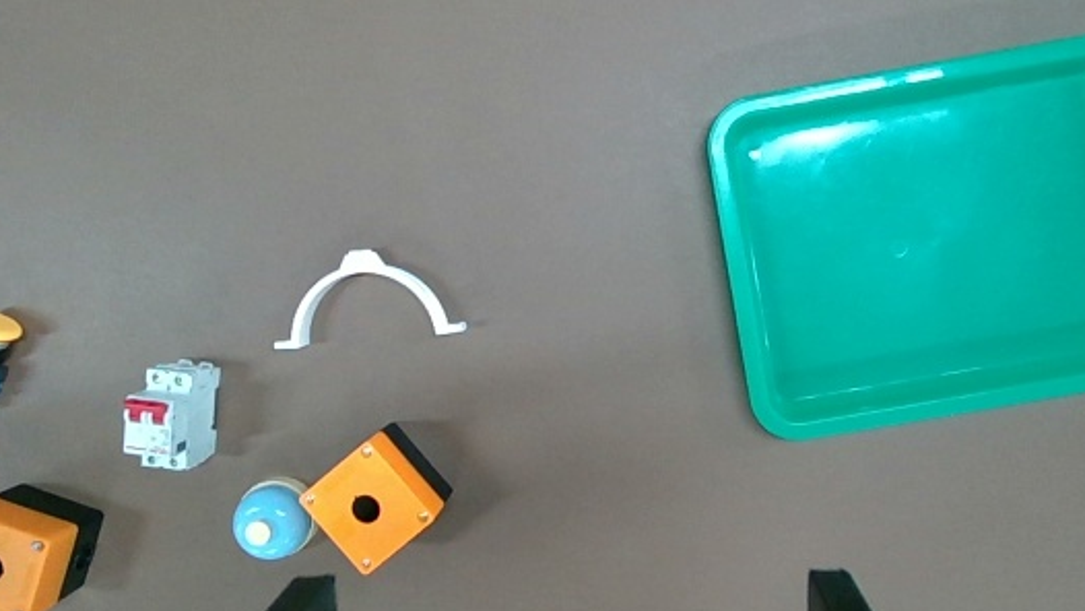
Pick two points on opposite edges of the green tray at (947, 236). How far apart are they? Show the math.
Real size ≈ 26.2 cm
Edge pixels: (922, 66), (981, 408)
Size in the image = sqrt((981 - 922)^2 + (408 - 66)^2) = 347 px
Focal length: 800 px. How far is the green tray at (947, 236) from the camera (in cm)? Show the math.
Depth = focal length * real size / size in the image = 800 * 26.2 / 347 = 60.4 cm
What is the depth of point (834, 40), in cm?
61.3
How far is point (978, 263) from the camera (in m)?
0.62
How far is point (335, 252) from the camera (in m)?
0.64
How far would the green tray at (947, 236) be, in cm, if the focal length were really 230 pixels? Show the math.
Depth = focal length * real size / size in the image = 230 * 26.2 / 347 = 17.4 cm
